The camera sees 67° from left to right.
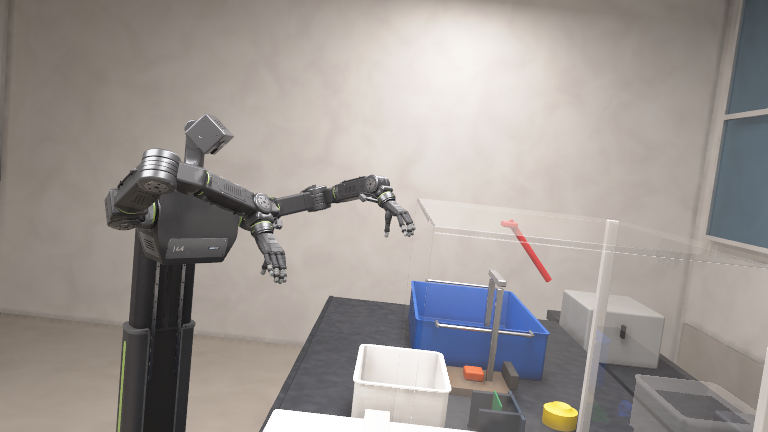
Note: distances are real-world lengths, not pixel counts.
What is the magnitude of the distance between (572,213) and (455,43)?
157.6 centimetres

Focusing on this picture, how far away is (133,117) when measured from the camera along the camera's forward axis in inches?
174.80

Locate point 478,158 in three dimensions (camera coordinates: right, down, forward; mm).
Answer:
(724, -441, 4407)

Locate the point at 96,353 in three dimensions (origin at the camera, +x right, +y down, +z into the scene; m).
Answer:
(-1.981, 0.947, 3.962)

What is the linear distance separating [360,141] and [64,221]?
241.6 centimetres

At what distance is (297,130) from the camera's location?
4.420 meters

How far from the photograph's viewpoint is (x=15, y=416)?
9.812 ft

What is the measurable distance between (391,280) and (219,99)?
192.7 cm

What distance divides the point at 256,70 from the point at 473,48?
165.5cm

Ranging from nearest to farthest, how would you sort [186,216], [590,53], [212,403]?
[186,216], [212,403], [590,53]

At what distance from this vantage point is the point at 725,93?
4.191 m

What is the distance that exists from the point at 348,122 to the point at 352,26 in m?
0.718

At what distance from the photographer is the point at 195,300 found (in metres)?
4.557

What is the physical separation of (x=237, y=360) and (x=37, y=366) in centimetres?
124.3

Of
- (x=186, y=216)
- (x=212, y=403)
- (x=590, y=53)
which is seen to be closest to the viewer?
(x=186, y=216)

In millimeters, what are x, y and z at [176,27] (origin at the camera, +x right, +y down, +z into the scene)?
(-1578, -1433, 4372)

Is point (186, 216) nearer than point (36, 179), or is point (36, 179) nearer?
point (186, 216)

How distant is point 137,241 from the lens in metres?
1.881

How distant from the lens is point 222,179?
5.058 ft

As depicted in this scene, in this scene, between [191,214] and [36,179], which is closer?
[191,214]

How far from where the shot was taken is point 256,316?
455.7 cm

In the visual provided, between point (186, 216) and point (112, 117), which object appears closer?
point (186, 216)

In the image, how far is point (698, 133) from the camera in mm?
4353
